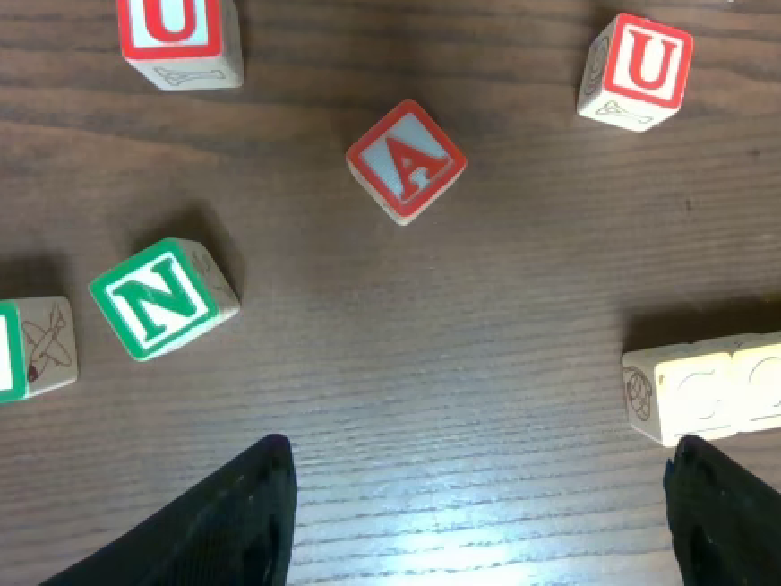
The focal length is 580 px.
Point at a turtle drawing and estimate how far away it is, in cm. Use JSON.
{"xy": [638, 387], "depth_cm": 22.2}
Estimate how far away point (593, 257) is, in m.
0.233
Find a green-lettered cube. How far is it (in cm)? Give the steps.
Location: (163, 296)
Opposite edges: (138, 255), (191, 340)
Apparent size = √((191 - 138)² + (340 - 255)²) = 100 px
True size ≈ 3.1 cm
Depth = focal length × true size / apparent size = 580 × 3.1 / 100 = 18.0 cm
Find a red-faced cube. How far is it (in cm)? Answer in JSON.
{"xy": [180, 40], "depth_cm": 18.1}
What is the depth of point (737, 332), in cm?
24.3
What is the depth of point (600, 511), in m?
0.231
